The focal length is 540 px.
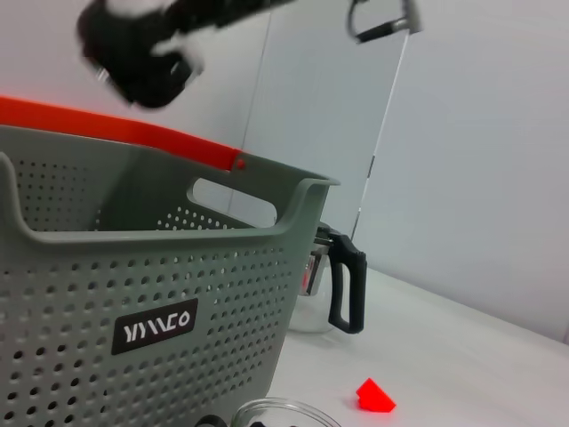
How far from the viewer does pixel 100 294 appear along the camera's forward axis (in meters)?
0.269

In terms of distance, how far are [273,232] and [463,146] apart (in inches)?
26.63

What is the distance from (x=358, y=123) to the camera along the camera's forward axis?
3.072 ft

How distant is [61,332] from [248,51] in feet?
1.585

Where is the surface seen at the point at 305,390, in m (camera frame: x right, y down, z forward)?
(0.024, 0.159, 0.500)

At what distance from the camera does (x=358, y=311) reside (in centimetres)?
59.9

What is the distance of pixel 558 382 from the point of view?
678mm

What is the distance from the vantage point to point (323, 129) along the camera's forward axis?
2.792ft

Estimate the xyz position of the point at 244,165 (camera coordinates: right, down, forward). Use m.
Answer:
(-0.033, -0.049, 0.503)

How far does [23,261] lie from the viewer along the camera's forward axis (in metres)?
0.232

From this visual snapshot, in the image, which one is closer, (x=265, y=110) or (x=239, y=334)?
(x=239, y=334)

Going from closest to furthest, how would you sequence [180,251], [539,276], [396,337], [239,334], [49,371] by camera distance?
1. [49,371]
2. [180,251]
3. [239,334]
4. [396,337]
5. [539,276]

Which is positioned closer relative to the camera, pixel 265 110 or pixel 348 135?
pixel 265 110

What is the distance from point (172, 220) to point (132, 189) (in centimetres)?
5.2

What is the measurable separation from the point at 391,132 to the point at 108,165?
0.609m

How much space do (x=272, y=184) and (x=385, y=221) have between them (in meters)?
0.581

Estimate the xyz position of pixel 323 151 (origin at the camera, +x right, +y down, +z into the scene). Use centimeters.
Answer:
(7.1, -10.6, 87.2)

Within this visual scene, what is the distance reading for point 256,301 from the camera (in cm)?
37.9

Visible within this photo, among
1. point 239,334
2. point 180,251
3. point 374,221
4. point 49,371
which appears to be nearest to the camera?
point 49,371

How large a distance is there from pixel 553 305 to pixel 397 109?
0.422 metres

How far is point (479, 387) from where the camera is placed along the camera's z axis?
0.603 m

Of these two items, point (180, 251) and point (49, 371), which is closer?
point (49, 371)

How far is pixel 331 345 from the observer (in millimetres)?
615
